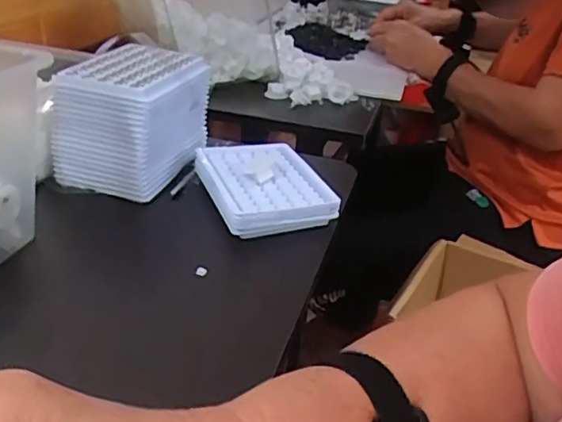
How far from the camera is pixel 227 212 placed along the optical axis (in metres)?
0.46

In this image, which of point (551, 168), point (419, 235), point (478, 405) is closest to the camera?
point (478, 405)

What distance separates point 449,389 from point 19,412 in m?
0.19

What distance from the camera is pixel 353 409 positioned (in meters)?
0.24

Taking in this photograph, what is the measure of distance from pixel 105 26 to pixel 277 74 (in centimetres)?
32.8

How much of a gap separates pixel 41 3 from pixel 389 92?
1.967 feet

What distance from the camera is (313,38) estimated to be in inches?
35.74

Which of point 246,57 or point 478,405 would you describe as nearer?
point 478,405

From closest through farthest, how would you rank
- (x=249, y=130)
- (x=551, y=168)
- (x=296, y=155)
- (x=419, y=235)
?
1. (x=296, y=155)
2. (x=249, y=130)
3. (x=551, y=168)
4. (x=419, y=235)

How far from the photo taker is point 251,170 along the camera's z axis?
1.659 ft

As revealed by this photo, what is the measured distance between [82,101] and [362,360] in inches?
13.20

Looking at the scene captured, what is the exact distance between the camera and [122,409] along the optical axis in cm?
18.9

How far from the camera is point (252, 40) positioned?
2.438 ft

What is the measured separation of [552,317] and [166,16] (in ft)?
1.83

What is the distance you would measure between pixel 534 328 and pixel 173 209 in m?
0.34

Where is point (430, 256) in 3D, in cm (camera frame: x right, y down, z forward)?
(20.7, 6.3, 77.2)

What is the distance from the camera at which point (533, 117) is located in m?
0.74

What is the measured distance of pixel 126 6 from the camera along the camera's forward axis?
2.479ft

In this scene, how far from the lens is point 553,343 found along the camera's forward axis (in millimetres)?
274

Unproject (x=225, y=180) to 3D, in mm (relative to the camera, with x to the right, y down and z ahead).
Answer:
(-49, -27, 502)

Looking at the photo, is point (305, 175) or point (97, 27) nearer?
point (305, 175)

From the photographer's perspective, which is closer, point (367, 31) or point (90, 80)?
point (90, 80)

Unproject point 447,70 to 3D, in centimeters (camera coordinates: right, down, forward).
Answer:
(31.4, -26.4, 104.9)
